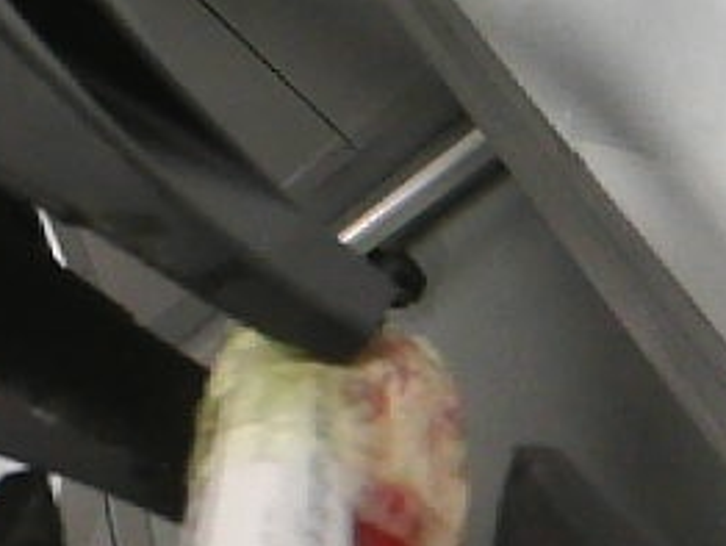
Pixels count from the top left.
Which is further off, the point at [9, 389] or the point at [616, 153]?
point at [616, 153]

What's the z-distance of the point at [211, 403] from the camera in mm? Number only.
127

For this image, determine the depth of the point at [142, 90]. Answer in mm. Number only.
134

